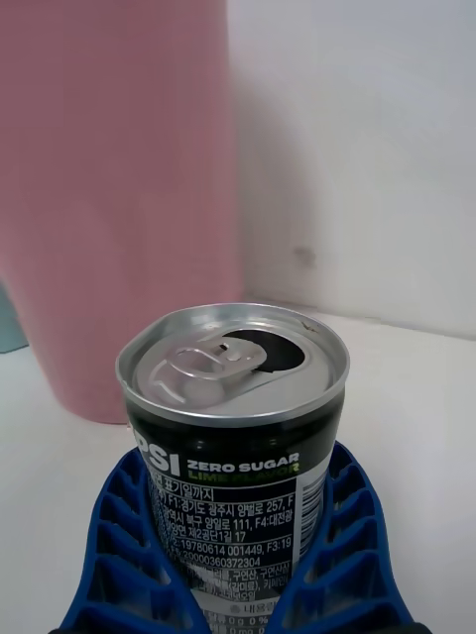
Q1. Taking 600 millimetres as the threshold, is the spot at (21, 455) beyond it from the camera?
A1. no

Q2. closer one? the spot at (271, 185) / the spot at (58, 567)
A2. spot at (58, 567)

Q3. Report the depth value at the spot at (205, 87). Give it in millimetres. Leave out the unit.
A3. 183

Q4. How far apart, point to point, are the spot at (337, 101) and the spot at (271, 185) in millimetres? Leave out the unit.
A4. 77

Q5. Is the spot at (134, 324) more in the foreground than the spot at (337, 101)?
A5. yes

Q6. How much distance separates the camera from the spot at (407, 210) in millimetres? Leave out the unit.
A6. 278

